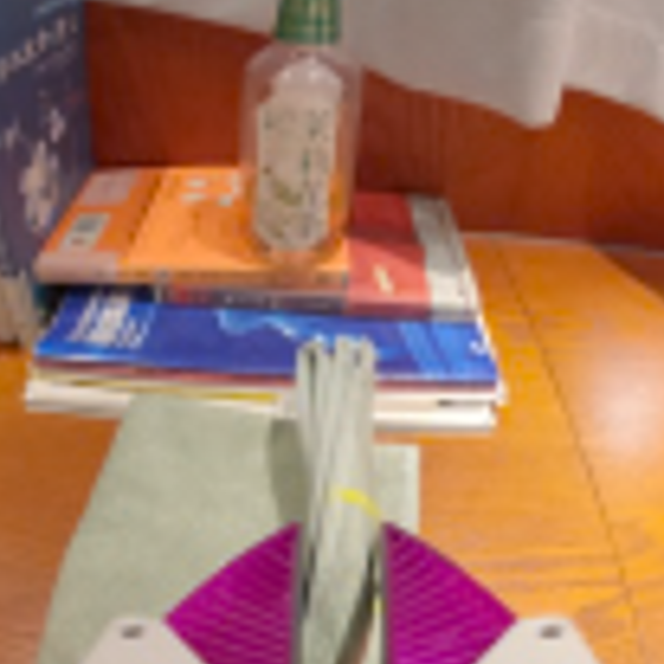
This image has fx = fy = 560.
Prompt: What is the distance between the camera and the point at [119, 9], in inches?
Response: 14.3

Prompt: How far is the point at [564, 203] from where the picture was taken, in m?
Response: 0.494

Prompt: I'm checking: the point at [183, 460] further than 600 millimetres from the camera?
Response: Nope

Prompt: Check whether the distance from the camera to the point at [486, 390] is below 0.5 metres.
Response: Yep

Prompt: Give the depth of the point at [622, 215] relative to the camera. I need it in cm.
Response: 50.1

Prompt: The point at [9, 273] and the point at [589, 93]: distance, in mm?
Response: 475

